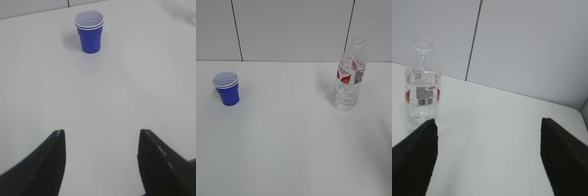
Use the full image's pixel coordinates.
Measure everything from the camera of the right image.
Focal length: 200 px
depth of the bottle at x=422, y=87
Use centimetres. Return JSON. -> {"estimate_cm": 34.0}
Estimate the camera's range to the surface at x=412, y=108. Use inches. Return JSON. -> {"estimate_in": 14.8}
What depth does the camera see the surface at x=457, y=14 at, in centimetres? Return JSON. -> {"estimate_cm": 53.0}
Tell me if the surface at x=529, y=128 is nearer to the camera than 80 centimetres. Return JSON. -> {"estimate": true}
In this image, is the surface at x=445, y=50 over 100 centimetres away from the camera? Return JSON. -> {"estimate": false}
